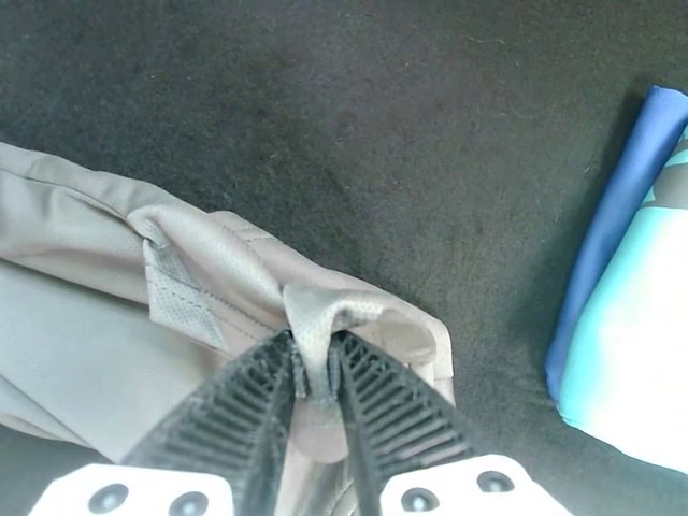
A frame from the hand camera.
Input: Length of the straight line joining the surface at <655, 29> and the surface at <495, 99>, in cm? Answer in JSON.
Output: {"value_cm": 8.5}
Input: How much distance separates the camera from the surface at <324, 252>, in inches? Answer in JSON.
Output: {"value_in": 9.3}
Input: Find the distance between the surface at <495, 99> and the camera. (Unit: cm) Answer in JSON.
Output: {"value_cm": 23.3}
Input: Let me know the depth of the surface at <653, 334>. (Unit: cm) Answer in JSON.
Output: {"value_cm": 19.5}
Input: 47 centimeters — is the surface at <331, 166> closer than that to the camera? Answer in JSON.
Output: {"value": true}
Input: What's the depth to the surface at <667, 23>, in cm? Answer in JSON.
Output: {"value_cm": 23.3}
